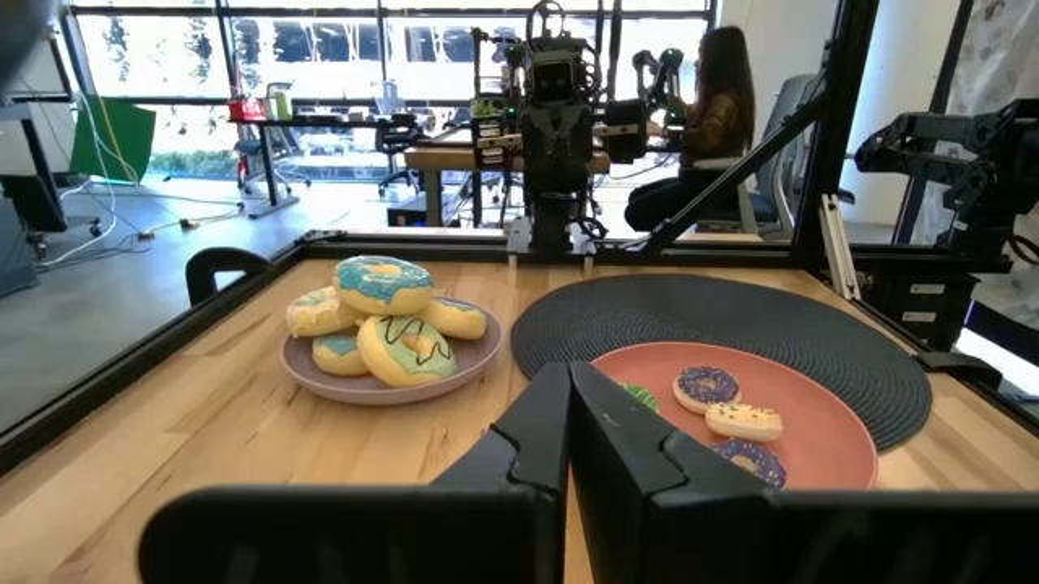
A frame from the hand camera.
**Question:** To move the purple plate at (354, 390) toward the middle of the image, do I slide it left or right?
**Answer:** Right.

**Question:** Which half of the frame is the better place to drop a tool that must not touch the part of the purple plate at (354, 390), left or right?
**Answer:** Right.

